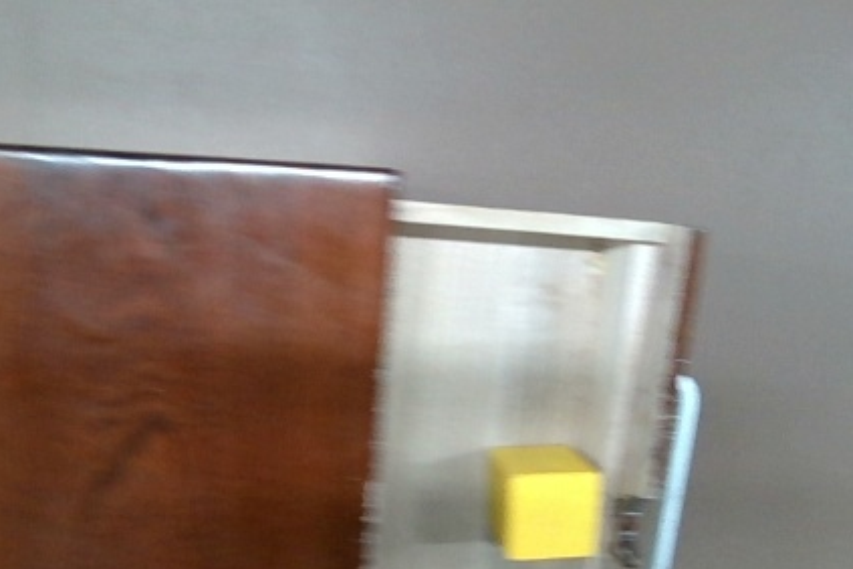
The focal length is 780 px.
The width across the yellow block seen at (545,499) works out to 61 mm.
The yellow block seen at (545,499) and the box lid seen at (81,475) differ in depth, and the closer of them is the box lid.
